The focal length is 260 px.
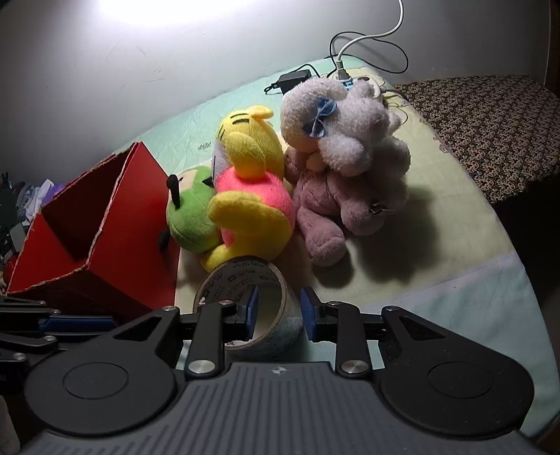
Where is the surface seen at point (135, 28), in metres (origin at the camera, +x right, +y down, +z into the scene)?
(-0.367, -0.494, 0.424)

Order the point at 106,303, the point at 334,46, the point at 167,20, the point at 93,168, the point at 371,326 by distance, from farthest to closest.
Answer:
the point at 334,46 → the point at 167,20 → the point at 93,168 → the point at 106,303 → the point at 371,326

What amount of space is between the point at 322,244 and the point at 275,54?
56.2 centimetres

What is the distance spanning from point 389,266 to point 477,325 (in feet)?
0.345

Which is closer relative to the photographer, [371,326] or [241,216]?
[371,326]

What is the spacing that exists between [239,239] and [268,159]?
79 mm

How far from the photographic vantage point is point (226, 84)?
1.983 ft

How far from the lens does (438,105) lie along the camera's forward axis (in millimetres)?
541

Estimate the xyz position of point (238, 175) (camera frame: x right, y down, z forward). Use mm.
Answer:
(-41, -47, 230)

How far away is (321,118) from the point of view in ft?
0.704

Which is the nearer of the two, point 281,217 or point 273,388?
point 273,388

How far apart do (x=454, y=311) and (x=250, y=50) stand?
0.669 m

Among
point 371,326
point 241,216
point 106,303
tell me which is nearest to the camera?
point 371,326

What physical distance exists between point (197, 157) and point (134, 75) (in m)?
0.372

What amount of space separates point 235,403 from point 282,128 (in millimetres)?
235

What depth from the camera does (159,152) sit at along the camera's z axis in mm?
536

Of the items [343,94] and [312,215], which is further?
[312,215]

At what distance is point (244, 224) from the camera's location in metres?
0.198

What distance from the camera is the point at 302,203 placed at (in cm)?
26.6

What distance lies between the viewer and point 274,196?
0.718ft

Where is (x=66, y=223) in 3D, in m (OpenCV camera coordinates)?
(-0.407, -0.008, 0.365)

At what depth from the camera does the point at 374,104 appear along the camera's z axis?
17.8cm

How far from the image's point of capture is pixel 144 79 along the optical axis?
0.544 m
